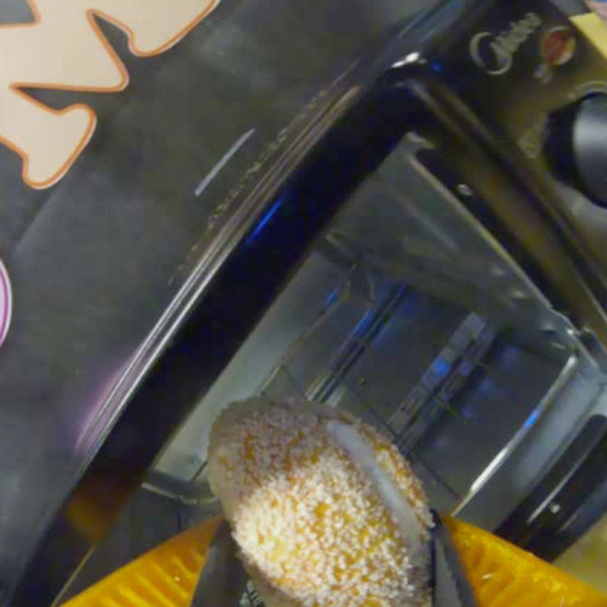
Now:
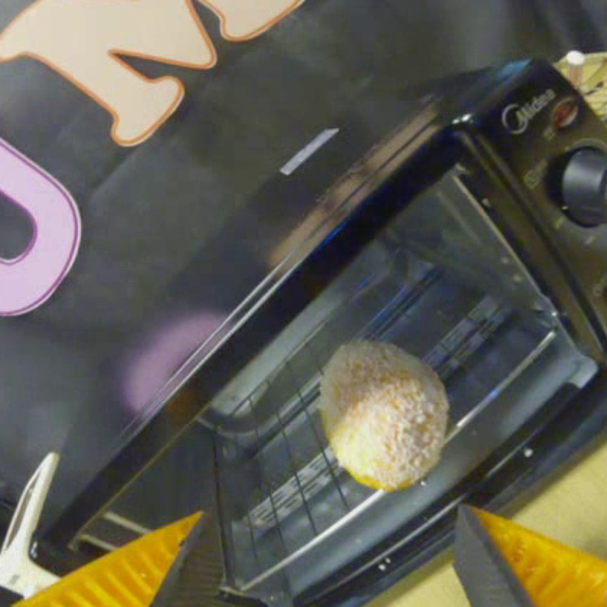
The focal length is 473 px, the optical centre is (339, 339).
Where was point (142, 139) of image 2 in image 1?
[57, 178]
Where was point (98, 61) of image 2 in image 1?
[0, 98]
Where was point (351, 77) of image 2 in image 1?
[275, 81]
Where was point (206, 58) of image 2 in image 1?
[117, 79]
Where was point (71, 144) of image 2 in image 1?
out of view
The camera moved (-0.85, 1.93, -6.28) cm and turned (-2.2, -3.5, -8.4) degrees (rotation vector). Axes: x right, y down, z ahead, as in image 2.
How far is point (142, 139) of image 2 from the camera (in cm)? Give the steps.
Same point in image 1: (57, 178)
Lens distortion: too large to triangulate
Depth by eye ≈ 53.3 cm
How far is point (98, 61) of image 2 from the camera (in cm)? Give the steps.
Same point in image 1: (0, 98)
Lens distortion: too large to triangulate
Depth by eye ≈ 45.4 cm
